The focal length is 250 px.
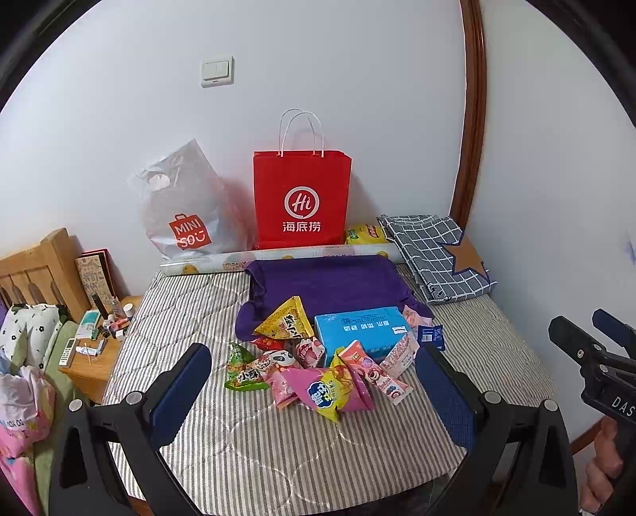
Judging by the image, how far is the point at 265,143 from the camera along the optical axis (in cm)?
57.6

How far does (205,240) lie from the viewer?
0.55 m

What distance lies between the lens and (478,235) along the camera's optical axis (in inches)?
27.45

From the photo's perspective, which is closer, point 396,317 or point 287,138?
point 396,317

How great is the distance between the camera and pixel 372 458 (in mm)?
253

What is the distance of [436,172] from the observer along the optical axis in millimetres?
693

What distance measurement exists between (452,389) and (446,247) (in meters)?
0.68

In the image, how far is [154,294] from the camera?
499 mm

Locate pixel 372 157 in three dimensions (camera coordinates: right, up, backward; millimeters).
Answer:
(171, 348, -643)

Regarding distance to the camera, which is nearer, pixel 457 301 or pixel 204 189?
pixel 204 189

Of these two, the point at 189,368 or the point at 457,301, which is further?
the point at 457,301

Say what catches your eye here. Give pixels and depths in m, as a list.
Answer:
- Miniso plastic bag (184,210): 0.484 m
- pink-and-yellow bag (329,390): 0.284 m
- light blue box (361,327): 0.377 m
- yellow triangular packet (286,322): 0.362 m
- red paper bag (301,198): 0.566 m
- purple cloth (326,284): 0.560 m

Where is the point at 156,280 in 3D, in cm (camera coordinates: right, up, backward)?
(-40.9, -1.0, -54.2)

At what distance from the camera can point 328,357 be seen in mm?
336

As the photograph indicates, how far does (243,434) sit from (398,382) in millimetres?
234

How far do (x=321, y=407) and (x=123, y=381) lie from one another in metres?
0.35

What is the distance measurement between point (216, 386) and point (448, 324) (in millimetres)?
467

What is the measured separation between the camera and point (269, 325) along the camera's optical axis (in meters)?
0.36
